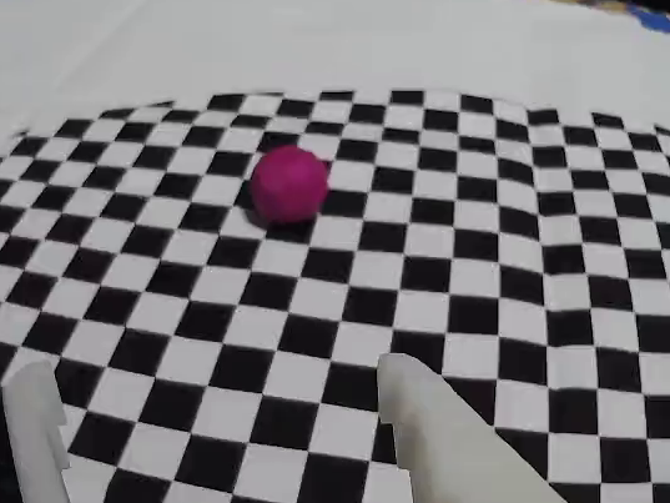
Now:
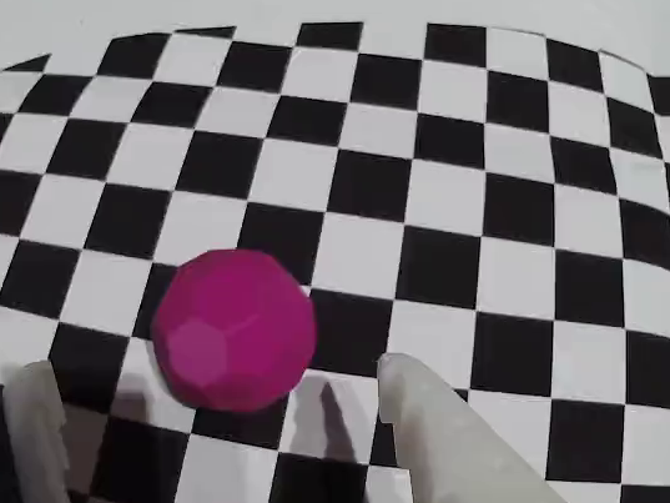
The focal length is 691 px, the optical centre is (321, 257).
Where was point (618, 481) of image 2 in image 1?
[498, 264]
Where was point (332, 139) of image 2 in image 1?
[337, 134]
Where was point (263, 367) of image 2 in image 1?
[304, 183]
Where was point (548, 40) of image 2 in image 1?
[462, 95]
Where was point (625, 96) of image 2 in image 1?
[508, 119]
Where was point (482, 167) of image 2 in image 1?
[418, 145]
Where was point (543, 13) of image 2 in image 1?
[461, 83]
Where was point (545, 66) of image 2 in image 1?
[458, 106]
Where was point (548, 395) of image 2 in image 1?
[453, 228]
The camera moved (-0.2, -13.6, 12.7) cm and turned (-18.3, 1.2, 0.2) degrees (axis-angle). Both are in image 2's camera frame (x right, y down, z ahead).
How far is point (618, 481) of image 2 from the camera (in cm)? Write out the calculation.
Match in image 1: (498, 264)
Lens distortion: too large to triangulate
Depth by eye ≈ 13.7 cm
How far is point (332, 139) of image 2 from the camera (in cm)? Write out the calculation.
Match in image 1: (337, 134)
Lens distortion: small
With the camera's turn undone = (337, 134) rotated by (18.3, -1.2, -0.2) degrees = (323, -116)
Parallax in y = -116 − 139 = -255 px
Pixels from centre = -116 − 257 = -373 px
Depth = (focal length × move down − pixels from centre × move ahead) ÷ parallax = (691 × (-13.6) − (-373) × 12.7) ÷ (-255) = (-9397.6 − (-4737.1)) ÷ (-255) = -4660.5 ÷ (-255) = 18.3 cm
